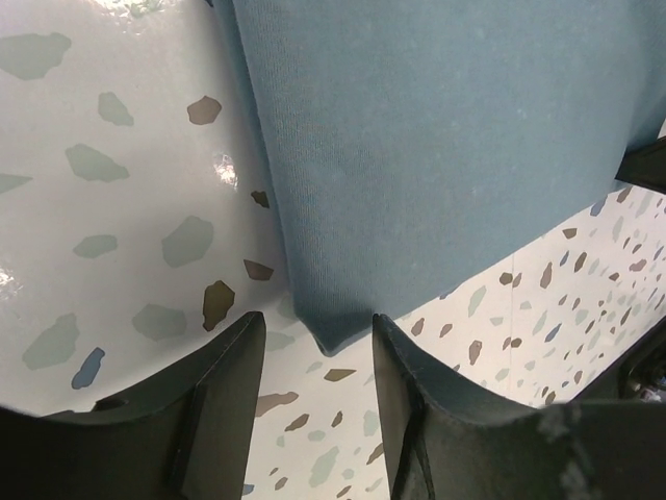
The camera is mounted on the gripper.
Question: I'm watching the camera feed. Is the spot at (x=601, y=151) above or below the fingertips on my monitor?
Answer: Above.

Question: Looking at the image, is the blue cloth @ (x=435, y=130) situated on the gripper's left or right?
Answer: Right.

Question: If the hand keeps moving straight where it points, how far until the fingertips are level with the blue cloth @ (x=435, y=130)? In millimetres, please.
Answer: 61 millimetres.

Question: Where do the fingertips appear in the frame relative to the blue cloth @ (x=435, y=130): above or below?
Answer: Below.

